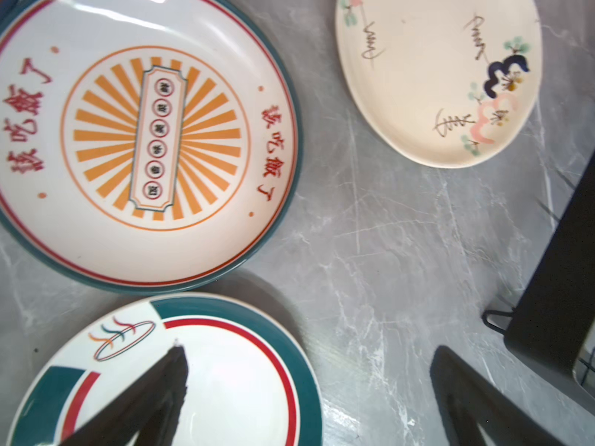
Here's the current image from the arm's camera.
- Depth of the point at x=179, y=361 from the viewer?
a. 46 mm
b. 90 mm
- b
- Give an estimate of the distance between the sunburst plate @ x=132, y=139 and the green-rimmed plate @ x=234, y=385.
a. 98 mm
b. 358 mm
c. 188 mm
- c
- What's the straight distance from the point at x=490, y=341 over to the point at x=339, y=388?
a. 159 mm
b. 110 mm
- a
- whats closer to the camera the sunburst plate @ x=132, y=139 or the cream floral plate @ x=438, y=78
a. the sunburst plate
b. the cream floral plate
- a
